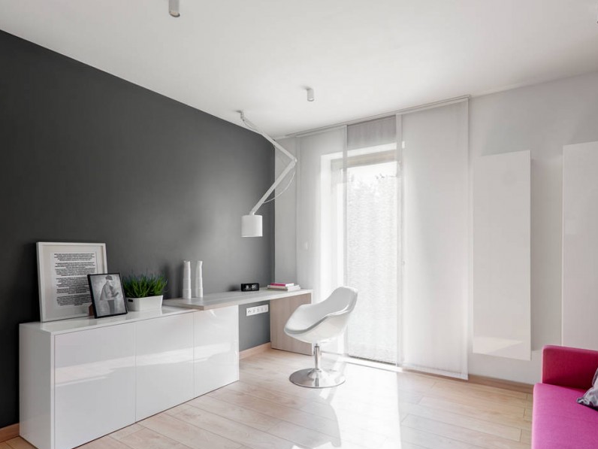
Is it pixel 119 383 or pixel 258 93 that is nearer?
pixel 119 383

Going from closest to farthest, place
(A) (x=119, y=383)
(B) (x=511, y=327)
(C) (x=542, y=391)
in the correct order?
(C) (x=542, y=391) < (A) (x=119, y=383) < (B) (x=511, y=327)

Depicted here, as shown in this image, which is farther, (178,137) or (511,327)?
(178,137)

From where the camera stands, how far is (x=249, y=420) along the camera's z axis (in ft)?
8.36

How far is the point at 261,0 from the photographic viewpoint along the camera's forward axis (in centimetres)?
210

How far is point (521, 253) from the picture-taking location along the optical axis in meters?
2.93

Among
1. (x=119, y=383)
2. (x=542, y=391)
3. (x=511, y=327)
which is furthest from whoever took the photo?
(x=511, y=327)

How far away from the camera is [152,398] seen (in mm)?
2646

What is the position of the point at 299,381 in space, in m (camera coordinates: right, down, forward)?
(0.01, 1.37, 3.26)

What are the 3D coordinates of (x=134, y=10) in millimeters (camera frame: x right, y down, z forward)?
(-933, -1213, 2199)

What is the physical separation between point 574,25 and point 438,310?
7.63 feet

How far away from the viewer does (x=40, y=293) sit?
8.17ft

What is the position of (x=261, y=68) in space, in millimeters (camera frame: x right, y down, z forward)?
(-280, -1178, 2900)

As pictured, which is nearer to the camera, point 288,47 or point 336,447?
point 336,447

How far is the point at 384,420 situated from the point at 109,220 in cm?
249

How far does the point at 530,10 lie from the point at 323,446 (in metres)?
2.78

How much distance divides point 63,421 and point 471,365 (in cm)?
308

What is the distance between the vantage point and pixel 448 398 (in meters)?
2.90

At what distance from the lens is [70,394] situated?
7.27 ft

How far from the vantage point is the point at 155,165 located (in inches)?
131

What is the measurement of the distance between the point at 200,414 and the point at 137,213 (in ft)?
5.42

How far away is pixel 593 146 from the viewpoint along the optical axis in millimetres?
2623

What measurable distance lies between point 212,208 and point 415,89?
7.24ft
